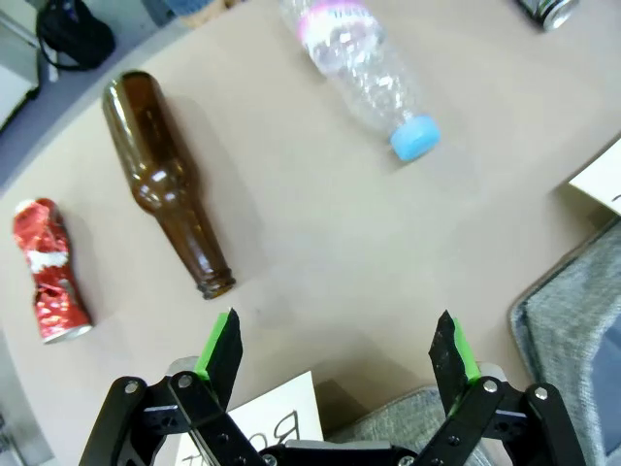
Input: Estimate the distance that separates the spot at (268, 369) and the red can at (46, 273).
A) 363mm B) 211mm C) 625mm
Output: B) 211mm
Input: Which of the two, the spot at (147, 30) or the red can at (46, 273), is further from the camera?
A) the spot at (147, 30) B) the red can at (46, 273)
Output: A) the spot at (147, 30)
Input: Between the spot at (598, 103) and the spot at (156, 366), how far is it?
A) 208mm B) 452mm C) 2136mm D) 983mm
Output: B) 452mm
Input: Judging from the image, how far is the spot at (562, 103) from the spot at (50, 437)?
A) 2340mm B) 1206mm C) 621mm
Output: C) 621mm
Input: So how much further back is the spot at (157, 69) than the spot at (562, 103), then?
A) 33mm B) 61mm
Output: B) 61mm
